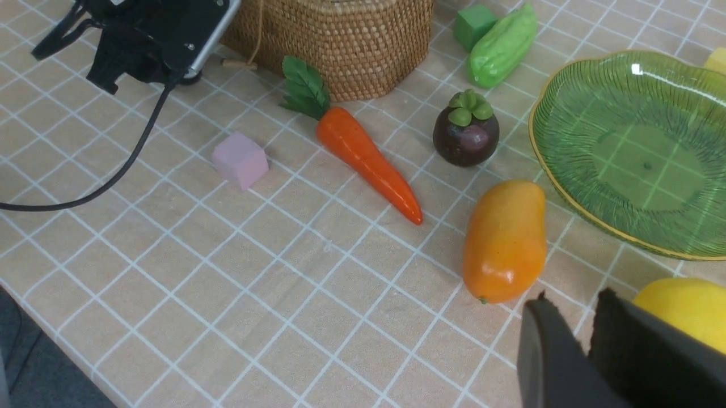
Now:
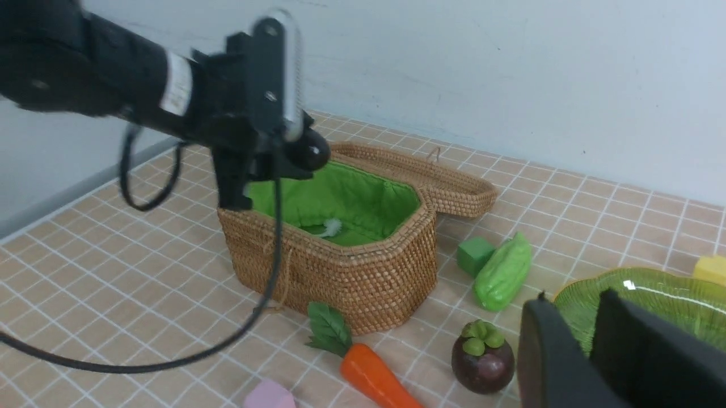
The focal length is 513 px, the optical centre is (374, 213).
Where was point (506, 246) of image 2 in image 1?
[512, 16]
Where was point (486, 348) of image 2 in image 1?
[473, 119]
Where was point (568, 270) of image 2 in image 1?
[571, 52]
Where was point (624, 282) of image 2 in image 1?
[631, 65]
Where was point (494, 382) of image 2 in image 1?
[475, 154]
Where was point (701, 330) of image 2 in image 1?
[694, 124]
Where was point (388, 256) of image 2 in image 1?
[378, 7]
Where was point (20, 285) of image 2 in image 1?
out of view
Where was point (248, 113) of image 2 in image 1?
moved
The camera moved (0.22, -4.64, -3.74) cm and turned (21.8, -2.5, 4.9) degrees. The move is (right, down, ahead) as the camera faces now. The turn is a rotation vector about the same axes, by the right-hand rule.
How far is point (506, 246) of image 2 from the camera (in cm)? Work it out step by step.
Match in image 1: (512, 16)
Lens distortion: small
With the camera's turn undone = (512, 16) rotated by (-21.8, 2.5, -4.9) degrees = (517, 208)
Shift in y = 208 - 246 = -38 px
Pixels from centre = 208 - 213 = -5 px
Depth = (focal length × move down - pixels from centre × move ahead) / shift = (513 × (-4.64) - (-5) × (-3.74)) / (-38) = (-2380.32 - 18.7) / (-38) = -2399.02 / (-38) = 63.1 cm
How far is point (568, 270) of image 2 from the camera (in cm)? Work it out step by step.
Match in image 1: (571, 52)
Lens distortion: small
With the camera's turn undone = (571, 52) rotated by (-21.8, 2.5, -4.9) degrees = (581, 235)
Shift in y = 235 - 270 = -35 px
Pixels from centre = 235 - 213 = 22 px
Depth = (focal length × move down - pixels from centre × move ahead) / shift = (513 × (-4.64) - 22 × (-3.74)) / (-35) = (-2380.32 - (-82.28)) / (-35) = -2298.04 / (-35) = 65.7 cm
